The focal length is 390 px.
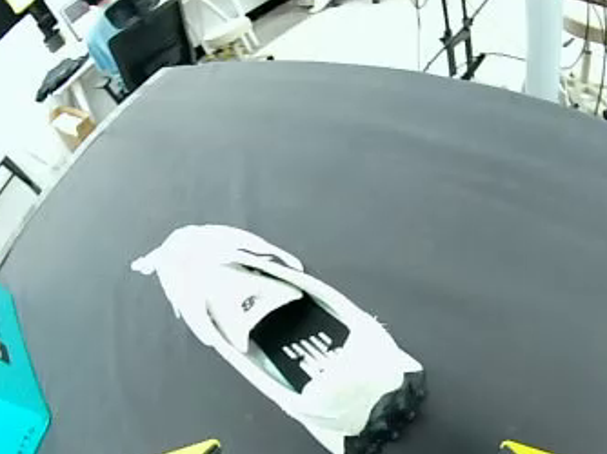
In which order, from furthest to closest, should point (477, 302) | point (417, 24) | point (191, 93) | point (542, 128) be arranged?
point (417, 24) > point (191, 93) > point (542, 128) > point (477, 302)

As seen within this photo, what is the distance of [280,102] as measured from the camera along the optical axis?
1.918 feet

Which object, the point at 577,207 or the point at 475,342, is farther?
the point at 577,207

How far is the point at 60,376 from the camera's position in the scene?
16.33 inches

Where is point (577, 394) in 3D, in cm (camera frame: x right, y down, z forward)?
(19.5, 11.4, 20.4)

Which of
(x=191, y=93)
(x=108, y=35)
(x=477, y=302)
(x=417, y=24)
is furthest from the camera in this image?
(x=417, y=24)

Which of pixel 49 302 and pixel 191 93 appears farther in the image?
pixel 191 93

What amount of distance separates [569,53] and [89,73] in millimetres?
2876

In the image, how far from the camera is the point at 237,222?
0.44 m

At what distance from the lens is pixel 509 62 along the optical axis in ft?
5.66

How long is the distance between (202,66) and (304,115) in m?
0.48

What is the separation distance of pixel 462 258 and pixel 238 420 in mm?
237

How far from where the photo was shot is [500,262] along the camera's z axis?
0.963 ft

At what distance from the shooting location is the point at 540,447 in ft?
0.63

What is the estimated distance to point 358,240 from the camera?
0.36 m

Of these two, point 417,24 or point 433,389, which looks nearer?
point 433,389

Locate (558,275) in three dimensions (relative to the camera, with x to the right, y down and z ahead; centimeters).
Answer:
(21.0, 3.2, 26.6)

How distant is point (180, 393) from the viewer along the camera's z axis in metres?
0.33

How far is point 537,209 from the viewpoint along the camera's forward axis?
31.2 centimetres

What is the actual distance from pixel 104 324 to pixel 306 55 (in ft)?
8.18

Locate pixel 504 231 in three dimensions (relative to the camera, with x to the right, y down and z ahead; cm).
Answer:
(17.7, -0.1, 31.0)

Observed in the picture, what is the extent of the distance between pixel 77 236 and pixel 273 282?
1.671ft

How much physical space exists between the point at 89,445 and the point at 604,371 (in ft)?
1.66
